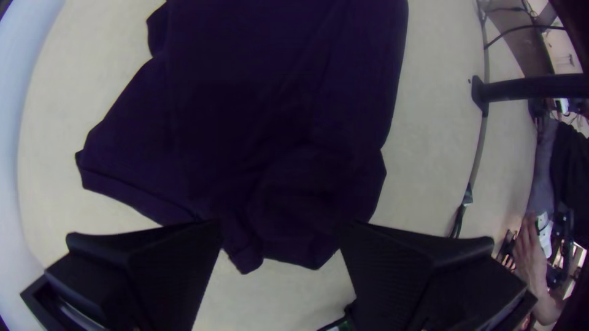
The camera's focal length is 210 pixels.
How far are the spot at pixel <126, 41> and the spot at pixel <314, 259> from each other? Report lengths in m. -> 0.318 m
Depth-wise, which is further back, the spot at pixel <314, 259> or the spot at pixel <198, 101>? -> the spot at pixel <314, 259>
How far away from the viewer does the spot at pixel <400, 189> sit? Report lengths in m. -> 0.202 m
